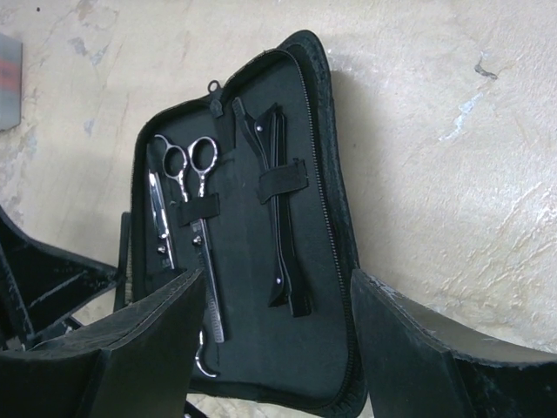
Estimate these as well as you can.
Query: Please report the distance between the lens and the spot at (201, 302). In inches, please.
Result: Roughly 5.3 inches.
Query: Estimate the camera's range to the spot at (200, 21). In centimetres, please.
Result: Roughly 30.2 centimetres.
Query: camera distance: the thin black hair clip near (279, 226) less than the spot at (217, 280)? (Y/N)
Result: Y.
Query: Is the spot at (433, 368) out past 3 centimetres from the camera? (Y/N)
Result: Y.
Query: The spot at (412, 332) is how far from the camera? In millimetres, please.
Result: Roughly 82 millimetres.
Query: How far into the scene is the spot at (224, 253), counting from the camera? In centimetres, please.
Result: Roughly 26.2 centimetres.
